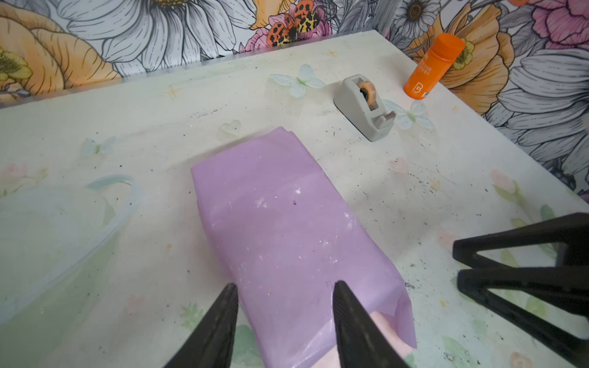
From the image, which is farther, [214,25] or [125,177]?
[214,25]

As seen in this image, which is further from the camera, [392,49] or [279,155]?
[392,49]

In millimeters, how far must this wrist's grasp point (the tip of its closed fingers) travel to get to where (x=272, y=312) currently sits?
89

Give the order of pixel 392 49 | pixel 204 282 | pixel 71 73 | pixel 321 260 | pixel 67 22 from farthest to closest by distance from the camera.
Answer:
pixel 392 49 → pixel 71 73 → pixel 67 22 → pixel 204 282 → pixel 321 260

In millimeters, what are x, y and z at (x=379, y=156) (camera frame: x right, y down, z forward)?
(166, -35, 371)

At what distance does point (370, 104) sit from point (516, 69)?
1.204 feet

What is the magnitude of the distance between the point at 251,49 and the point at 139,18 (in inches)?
8.90

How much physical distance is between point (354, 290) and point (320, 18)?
1.977 feet

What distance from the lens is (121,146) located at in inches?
12.31

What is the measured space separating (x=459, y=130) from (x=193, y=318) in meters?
0.560

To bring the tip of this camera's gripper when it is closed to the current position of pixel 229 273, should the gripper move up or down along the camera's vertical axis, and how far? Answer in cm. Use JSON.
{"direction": "down", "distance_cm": 2.7}

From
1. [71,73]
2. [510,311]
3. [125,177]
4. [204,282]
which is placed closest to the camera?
[510,311]

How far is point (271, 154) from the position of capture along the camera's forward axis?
24.2cm

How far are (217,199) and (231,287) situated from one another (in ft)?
0.414

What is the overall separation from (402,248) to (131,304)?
337 mm

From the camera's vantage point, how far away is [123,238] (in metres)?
0.251

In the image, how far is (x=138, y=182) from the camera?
0.287 m

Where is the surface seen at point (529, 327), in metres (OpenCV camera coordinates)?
(0.147, 0.085, 0.126)

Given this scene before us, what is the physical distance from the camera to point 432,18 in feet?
1.786

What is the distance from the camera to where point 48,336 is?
0.658ft

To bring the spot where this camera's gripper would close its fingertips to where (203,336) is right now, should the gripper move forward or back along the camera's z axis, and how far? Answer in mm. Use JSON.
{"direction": "back", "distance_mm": 29}

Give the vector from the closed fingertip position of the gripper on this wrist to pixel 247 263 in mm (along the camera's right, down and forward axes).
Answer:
(-35, 20, 88)

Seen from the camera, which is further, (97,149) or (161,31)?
(161,31)

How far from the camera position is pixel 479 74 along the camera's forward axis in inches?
19.79

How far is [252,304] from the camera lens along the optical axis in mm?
167

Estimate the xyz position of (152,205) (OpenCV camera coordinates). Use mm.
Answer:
(-179, 35, 274)

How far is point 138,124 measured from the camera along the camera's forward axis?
337 mm
